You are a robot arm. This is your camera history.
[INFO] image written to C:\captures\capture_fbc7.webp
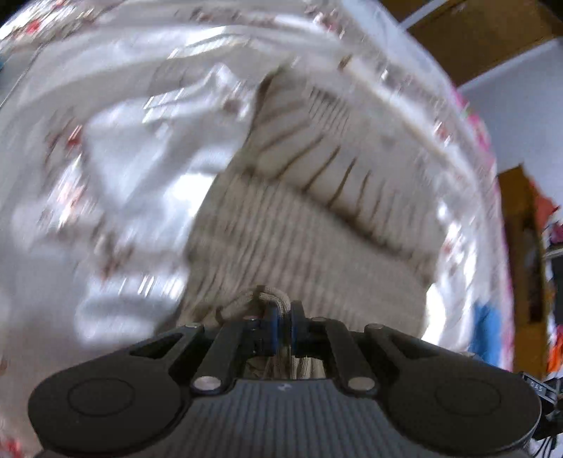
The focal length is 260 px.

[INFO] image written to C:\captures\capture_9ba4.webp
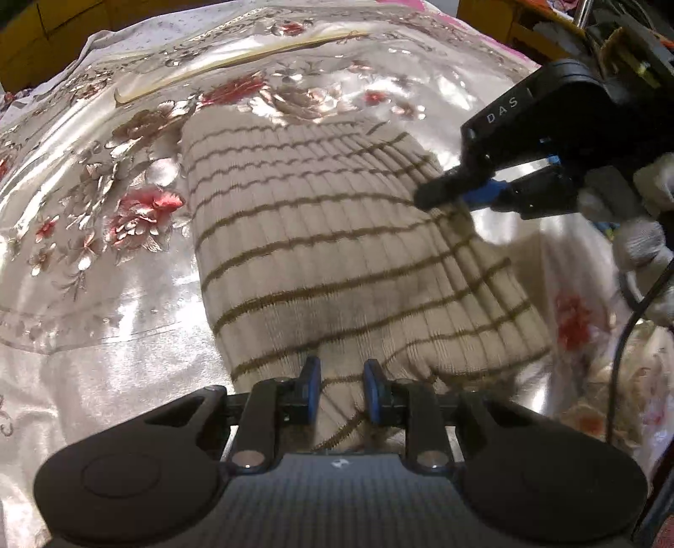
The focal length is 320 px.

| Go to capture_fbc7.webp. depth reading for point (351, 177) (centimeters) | 33.8 |
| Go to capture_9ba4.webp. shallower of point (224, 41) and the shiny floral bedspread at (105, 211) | shiny floral bedspread at (105, 211) |
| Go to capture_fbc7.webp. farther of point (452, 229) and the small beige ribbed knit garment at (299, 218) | point (452, 229) |
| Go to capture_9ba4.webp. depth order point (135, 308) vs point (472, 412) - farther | point (135, 308) |
